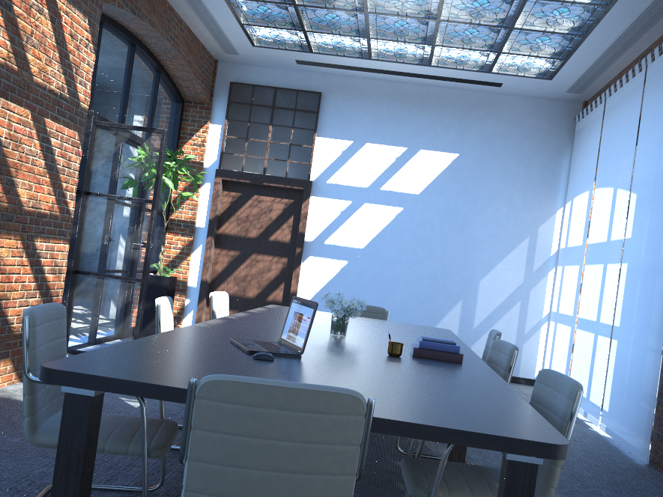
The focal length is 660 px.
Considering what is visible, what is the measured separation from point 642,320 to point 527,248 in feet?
11.4

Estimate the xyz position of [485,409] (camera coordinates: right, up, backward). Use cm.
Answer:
(59, -62, -253)

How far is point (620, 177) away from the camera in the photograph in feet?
22.7

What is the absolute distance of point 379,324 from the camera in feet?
19.7

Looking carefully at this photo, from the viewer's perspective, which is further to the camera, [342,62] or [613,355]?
[342,62]

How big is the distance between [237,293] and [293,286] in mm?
845

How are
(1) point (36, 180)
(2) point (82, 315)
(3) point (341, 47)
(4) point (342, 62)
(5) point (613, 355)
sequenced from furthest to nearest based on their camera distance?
(4) point (342, 62)
(3) point (341, 47)
(2) point (82, 315)
(5) point (613, 355)
(1) point (36, 180)

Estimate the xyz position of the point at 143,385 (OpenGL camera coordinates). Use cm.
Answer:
(-62, -46, -221)

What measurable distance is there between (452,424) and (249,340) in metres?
1.55

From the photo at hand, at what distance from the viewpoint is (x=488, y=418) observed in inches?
93.2

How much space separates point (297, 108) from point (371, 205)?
173cm

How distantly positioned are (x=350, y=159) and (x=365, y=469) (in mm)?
5864

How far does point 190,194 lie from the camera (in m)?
8.67

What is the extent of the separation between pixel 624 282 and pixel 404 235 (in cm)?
353

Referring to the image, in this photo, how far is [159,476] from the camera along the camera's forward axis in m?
3.66

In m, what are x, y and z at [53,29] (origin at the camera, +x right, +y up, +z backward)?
(-2.18, 1.72, -5.30)

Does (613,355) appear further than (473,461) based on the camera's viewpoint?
Yes

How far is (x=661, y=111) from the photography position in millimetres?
6050

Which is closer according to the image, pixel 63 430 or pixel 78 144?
pixel 63 430

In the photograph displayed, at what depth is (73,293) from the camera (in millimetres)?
7040

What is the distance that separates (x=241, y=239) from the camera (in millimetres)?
9623

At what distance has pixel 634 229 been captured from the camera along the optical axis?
6.31m

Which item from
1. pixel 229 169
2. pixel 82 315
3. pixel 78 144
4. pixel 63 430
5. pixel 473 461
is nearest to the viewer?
pixel 63 430
